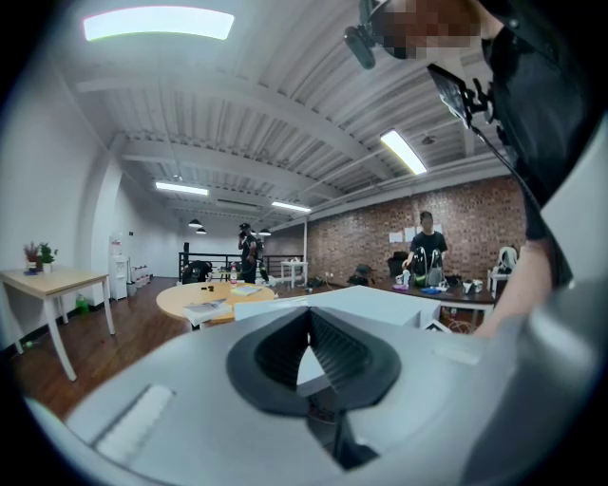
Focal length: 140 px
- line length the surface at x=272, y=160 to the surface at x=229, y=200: 233.4 centimetres
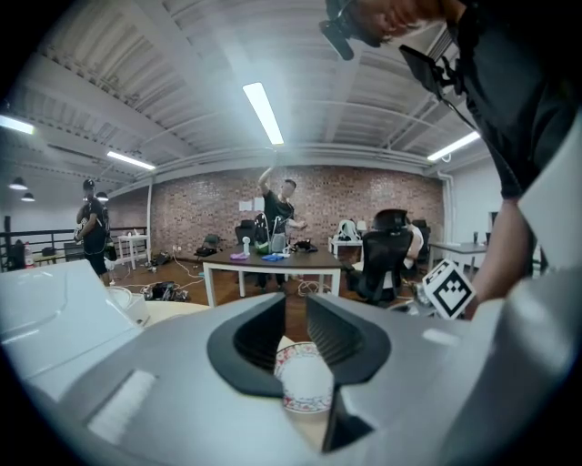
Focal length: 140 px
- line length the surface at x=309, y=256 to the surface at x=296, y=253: 16.3 centimetres
